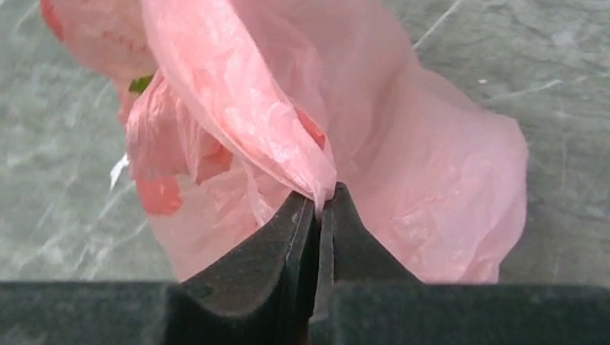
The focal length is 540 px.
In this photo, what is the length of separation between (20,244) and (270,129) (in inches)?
12.45

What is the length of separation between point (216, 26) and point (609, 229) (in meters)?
0.257

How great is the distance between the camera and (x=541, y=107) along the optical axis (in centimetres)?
31.5

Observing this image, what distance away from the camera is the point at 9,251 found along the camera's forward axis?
384mm

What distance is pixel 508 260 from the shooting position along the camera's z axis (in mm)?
304

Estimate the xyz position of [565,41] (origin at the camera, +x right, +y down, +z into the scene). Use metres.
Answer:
(0.164, -0.082, 0.320)

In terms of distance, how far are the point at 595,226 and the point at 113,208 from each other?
302 mm

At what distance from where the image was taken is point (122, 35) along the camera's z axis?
0.230 meters

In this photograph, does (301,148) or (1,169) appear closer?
(301,148)

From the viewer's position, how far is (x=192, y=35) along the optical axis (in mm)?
146

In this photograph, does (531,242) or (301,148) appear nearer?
(301,148)

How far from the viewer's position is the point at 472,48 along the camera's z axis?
333mm

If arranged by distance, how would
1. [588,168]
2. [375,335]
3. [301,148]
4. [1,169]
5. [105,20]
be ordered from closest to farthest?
1. [375,335]
2. [301,148]
3. [105,20]
4. [588,168]
5. [1,169]

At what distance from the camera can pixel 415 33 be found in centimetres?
34.5

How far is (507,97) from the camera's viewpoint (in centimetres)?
32.2

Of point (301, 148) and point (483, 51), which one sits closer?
point (301, 148)

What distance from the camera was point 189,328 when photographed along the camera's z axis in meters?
0.039

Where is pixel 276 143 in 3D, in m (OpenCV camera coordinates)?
(-0.007, -0.007, 0.132)

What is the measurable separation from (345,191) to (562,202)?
0.220 meters

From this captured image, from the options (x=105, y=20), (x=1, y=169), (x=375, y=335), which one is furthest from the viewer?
(x=1, y=169)

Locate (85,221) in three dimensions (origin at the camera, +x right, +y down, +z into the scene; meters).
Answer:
(-0.147, 0.032, 0.374)

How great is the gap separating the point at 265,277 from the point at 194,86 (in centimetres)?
7.5

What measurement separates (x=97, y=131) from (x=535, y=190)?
0.968 feet
